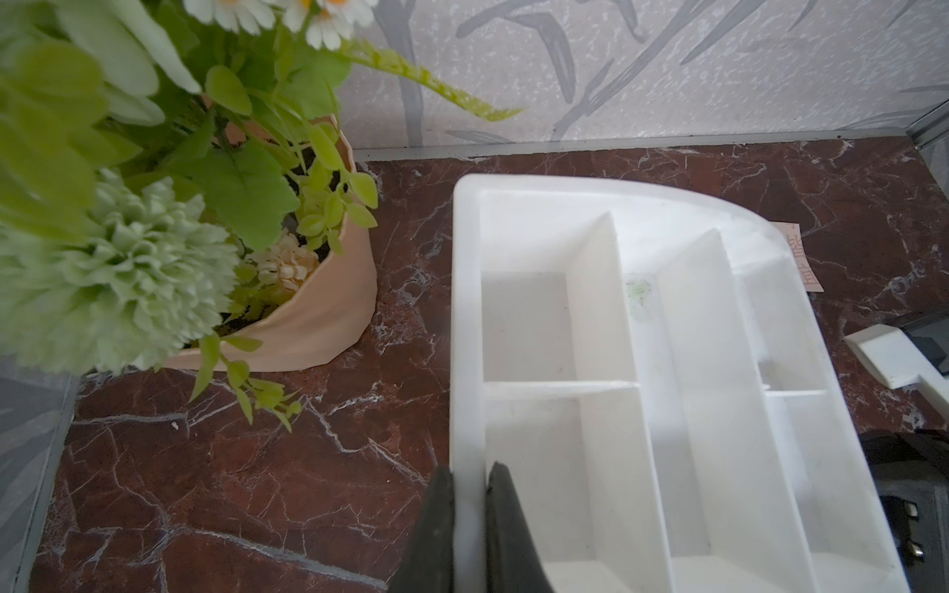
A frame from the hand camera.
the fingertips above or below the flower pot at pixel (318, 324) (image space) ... below
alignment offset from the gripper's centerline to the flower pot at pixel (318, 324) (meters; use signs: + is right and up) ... (-0.107, -0.033)
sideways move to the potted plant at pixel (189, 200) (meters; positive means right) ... -0.096
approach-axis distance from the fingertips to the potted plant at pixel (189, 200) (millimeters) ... 51
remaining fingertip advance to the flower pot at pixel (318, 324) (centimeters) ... 13.4
